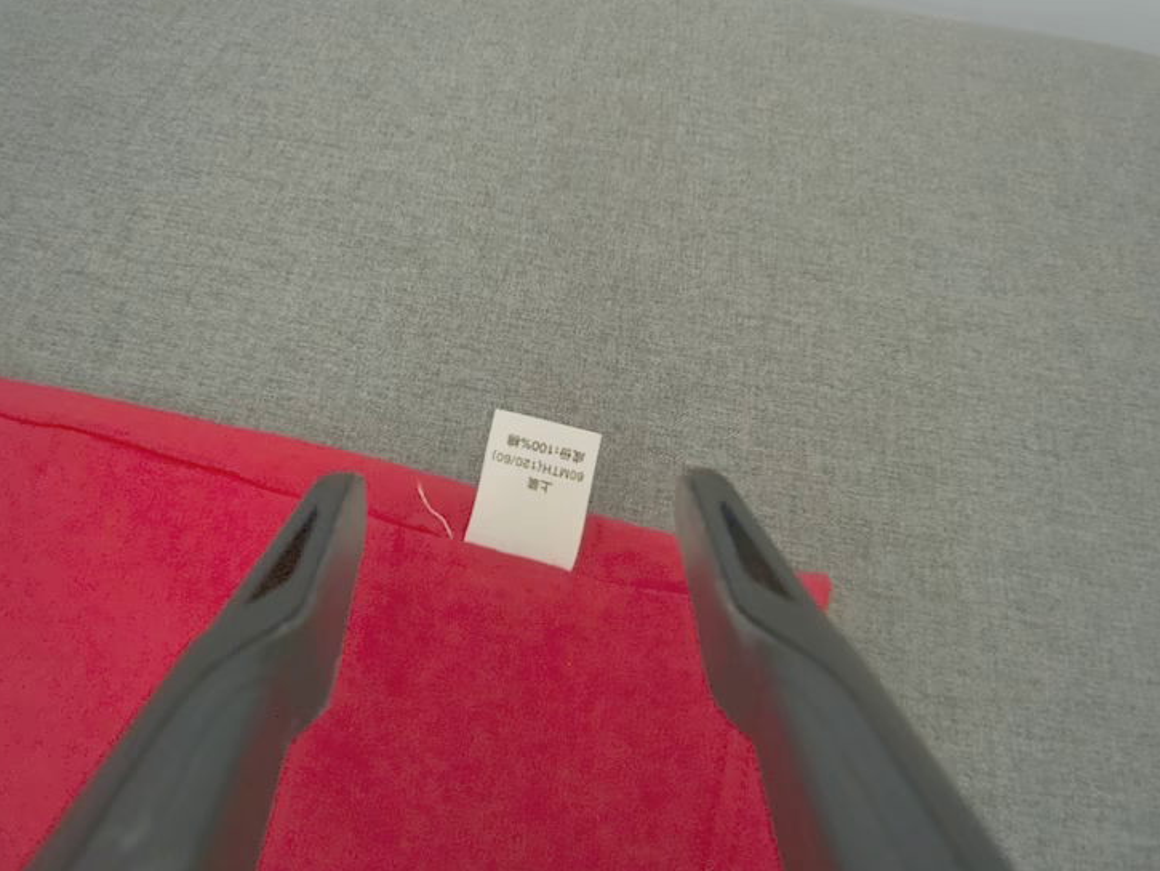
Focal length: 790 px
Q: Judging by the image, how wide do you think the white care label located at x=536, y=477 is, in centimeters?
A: 2.5 centimeters.
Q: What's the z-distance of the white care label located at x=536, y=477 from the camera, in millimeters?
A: 184 millimeters.
